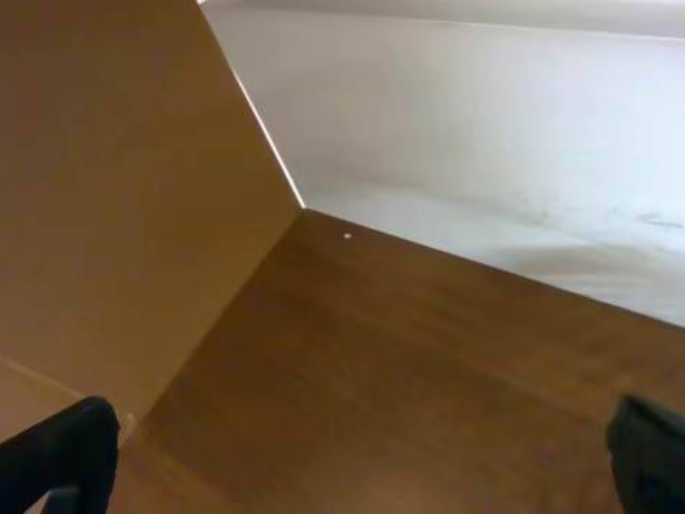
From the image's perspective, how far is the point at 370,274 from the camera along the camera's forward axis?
0.703 meters

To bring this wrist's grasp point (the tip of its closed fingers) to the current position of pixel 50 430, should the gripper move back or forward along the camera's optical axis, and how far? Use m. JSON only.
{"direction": "back", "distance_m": 0.018}

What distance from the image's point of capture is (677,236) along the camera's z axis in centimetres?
43.0

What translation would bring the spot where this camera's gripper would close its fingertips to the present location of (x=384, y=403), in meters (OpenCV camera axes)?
(0.046, 0.150, 0.484)

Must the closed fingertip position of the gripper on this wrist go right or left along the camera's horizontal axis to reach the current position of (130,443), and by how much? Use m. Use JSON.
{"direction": "left", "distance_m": 0.048}

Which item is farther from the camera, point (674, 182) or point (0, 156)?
point (0, 156)

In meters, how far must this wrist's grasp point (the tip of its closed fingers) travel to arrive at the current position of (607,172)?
0.422

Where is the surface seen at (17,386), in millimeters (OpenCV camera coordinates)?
(-347, 139, 523)

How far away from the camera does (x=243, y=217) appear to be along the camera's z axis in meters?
0.720

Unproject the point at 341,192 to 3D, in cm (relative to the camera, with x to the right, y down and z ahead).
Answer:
(0.0, -10.0, 71.5)

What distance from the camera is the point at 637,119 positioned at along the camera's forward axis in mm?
364

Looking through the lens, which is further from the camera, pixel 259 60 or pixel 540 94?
pixel 259 60

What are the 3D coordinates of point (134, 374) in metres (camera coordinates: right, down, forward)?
(-0.277, 0.158, 0.643)

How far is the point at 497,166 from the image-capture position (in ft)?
1.618

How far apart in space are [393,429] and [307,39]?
0.456m

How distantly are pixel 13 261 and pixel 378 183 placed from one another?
0.422 meters

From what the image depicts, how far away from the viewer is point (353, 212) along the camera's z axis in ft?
2.442

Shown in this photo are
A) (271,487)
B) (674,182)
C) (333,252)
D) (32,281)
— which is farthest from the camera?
(333,252)

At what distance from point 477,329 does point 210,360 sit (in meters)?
0.386

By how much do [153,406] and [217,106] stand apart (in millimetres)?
425

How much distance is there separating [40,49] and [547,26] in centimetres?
44.3

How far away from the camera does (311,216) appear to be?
0.810 metres

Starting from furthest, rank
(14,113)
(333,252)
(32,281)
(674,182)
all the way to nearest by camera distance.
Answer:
(333,252) → (32,281) → (14,113) → (674,182)

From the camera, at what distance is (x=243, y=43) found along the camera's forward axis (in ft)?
1.855

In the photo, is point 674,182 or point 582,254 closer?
point 674,182

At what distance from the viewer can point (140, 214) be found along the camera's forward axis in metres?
0.579

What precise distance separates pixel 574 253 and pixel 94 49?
1.845ft
